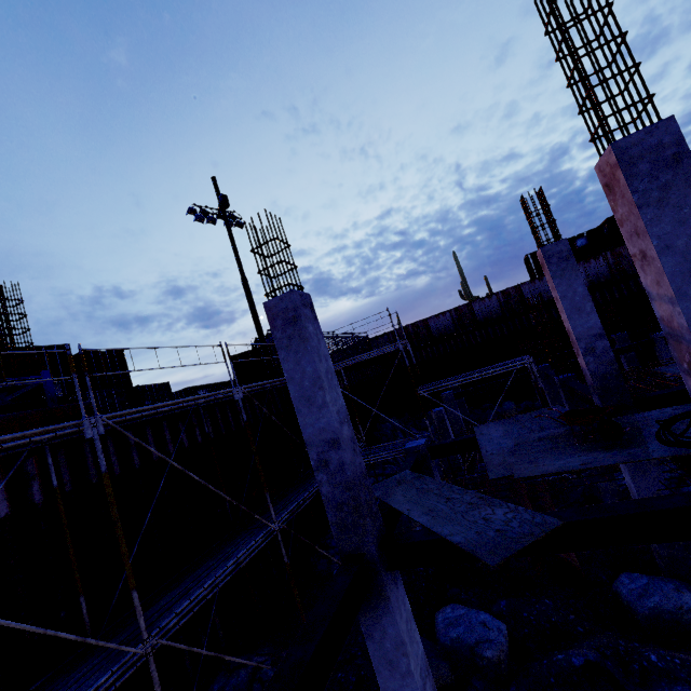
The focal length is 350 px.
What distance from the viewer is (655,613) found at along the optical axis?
759cm

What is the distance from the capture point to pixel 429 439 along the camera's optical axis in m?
13.4

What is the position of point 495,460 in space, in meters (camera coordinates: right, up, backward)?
(3.06, -2.36, -7.08)

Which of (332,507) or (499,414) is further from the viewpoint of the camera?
(499,414)

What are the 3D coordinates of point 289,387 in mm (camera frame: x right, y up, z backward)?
(-895, -669, -5559)

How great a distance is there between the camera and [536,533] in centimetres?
422

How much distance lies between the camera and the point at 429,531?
5148 millimetres

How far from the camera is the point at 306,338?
214 inches

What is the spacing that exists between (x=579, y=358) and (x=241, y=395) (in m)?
9.09

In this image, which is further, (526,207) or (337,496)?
(526,207)

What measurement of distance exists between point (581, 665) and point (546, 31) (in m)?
10.2

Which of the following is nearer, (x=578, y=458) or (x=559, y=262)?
(x=578, y=458)

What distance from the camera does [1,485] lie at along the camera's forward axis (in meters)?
6.05

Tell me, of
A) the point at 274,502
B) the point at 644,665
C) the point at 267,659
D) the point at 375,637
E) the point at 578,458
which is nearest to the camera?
the point at 375,637

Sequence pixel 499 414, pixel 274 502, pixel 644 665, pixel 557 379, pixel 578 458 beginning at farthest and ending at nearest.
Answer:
pixel 499 414, pixel 557 379, pixel 274 502, pixel 644 665, pixel 578 458

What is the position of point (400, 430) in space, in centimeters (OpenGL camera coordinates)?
(380, -590, -2406)

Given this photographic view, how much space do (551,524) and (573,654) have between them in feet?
14.6

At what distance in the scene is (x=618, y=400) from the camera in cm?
810

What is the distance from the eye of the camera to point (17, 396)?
34.9 ft

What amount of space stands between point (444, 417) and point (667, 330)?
10.7 m

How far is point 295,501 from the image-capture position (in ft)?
36.4

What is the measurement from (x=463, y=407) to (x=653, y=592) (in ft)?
52.5

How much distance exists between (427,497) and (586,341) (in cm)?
553
